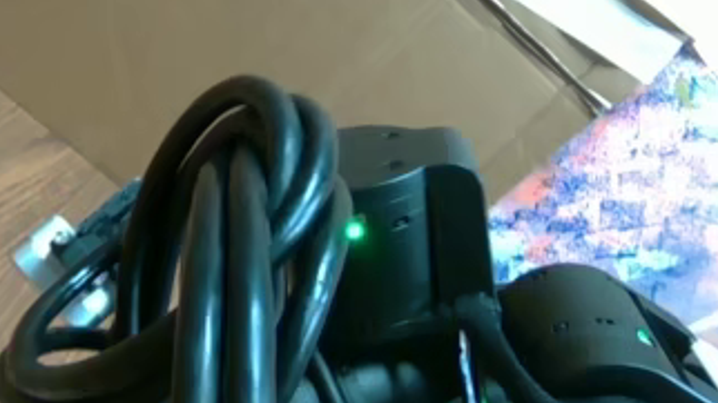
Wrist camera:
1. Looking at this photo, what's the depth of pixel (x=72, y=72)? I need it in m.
~0.809 metres
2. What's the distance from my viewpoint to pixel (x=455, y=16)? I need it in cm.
~78.6 centimetres
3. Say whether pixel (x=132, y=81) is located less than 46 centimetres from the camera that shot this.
No
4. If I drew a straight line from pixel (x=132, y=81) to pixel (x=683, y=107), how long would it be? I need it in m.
~0.603 metres
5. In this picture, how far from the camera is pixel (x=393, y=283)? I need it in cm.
~24.4 centimetres
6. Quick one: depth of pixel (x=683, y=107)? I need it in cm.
~84.2 centimetres
